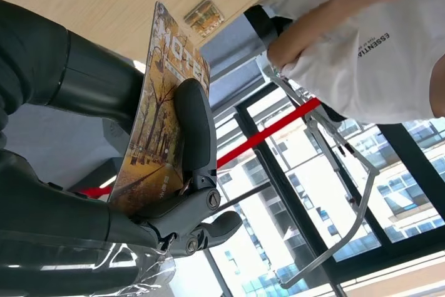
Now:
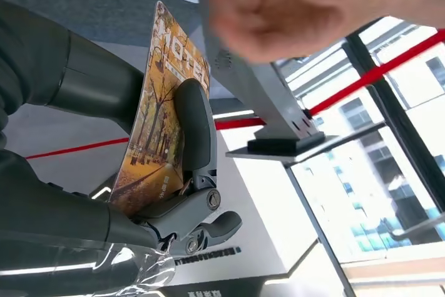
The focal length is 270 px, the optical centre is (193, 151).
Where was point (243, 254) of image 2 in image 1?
out of view
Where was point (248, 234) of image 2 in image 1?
out of view
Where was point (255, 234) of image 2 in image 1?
out of view
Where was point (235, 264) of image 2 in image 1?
out of view
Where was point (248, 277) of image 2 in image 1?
out of view
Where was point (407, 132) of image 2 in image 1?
[286, 189]
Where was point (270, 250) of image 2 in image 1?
out of view
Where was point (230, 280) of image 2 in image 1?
out of view
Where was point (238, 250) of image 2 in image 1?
out of view
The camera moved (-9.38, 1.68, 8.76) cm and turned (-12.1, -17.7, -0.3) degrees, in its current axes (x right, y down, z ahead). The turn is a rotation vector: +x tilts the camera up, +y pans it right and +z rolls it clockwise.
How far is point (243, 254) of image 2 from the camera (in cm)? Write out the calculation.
In image 1: out of view, so can't triangulate
Depth ~ 253.4 cm
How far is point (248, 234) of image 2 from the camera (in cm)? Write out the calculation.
In image 1: out of view, so can't triangulate
Depth ~ 251.7 cm
